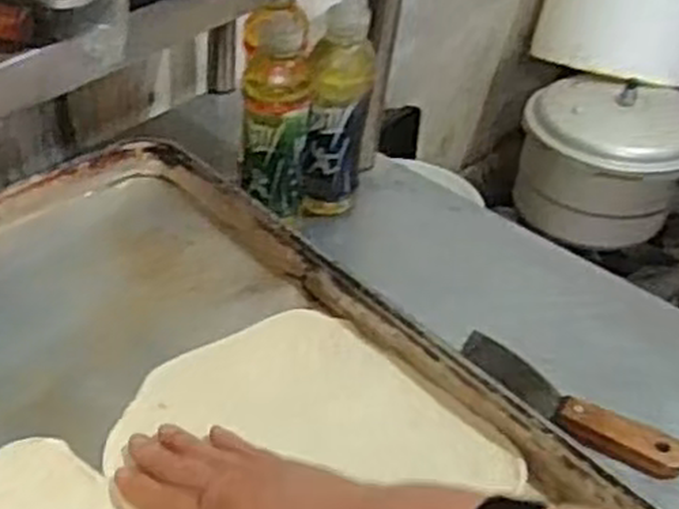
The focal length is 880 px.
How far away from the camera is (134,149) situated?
691 mm

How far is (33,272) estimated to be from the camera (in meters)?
0.597

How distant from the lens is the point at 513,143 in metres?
1.916

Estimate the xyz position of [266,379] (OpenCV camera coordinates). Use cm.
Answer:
(-4.6, 7.8, 54.6)

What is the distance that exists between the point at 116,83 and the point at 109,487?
0.781 m

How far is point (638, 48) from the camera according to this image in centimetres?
163.2

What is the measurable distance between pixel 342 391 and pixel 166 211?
0.218 meters

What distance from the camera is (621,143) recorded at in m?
1.569

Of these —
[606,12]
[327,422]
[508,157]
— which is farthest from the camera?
[508,157]

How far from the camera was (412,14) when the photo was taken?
1.559 metres

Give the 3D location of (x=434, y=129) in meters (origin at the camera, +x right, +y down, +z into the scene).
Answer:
(0.163, -0.226, 1.756)

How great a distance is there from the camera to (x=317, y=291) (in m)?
0.600

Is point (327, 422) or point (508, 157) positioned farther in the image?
point (508, 157)

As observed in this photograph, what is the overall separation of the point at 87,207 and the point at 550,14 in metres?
1.273

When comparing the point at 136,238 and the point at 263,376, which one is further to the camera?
the point at 136,238

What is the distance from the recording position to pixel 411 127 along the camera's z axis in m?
1.585

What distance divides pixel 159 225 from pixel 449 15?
1.107 m

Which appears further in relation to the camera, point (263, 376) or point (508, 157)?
point (508, 157)

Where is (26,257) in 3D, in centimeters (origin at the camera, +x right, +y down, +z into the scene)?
(-22.3, 0.1, 60.5)

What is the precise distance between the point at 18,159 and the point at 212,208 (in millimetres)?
476

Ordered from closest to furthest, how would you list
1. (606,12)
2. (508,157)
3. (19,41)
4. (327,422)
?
(327,422) → (19,41) → (606,12) → (508,157)

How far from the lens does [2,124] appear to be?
0.984 m

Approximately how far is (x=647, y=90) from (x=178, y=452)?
136.3cm
